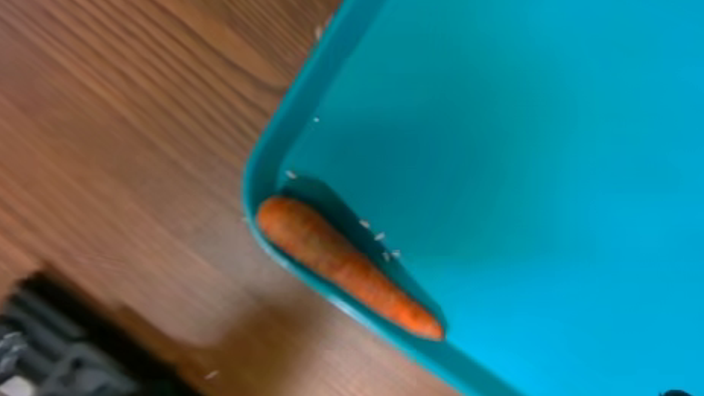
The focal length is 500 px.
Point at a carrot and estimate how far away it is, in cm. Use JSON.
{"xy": [292, 226], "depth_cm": 26.1}
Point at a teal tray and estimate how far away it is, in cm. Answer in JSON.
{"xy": [604, 128], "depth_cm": 25.6}
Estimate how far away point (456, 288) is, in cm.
29.0
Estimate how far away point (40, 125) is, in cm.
28.5
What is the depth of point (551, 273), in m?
0.283
